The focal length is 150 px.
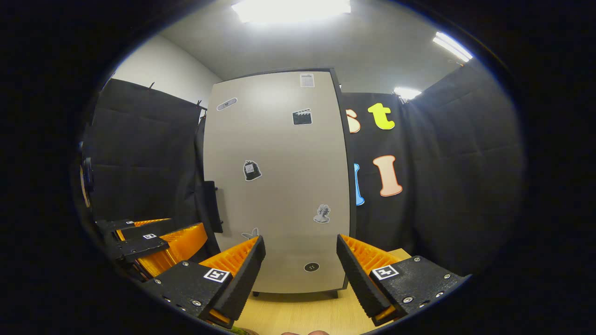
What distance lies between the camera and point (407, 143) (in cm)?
89.5

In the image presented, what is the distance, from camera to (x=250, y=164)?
0.343 meters

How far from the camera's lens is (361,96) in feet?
3.596

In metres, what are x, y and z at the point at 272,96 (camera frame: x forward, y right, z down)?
(0.348, -0.070, -0.225)

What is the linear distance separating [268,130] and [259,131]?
24 mm

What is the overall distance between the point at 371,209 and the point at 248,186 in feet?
2.630

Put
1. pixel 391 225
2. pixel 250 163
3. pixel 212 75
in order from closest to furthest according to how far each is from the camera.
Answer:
pixel 250 163 → pixel 391 225 → pixel 212 75

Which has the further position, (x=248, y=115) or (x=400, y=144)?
(x=400, y=144)

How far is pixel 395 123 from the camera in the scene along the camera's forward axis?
96.1cm

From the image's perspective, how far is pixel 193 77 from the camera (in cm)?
119.1

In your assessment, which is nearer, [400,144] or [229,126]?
[229,126]

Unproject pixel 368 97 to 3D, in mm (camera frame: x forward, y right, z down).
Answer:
(1083, 620, -743)

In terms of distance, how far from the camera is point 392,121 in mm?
973

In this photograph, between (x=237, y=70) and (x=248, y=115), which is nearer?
(x=248, y=115)

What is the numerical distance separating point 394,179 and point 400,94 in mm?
985

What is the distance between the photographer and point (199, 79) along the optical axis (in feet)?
4.227

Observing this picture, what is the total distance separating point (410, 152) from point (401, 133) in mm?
191

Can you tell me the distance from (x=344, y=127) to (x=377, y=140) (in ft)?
2.512

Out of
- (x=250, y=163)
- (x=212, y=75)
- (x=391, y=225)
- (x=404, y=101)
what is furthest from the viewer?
(x=212, y=75)

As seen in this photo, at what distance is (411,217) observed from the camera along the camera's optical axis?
0.766m

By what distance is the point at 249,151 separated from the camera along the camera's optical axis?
1.129ft

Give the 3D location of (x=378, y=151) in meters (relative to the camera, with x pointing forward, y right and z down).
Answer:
(0.928, 0.554, -0.155)

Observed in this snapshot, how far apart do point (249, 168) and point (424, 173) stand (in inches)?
41.48
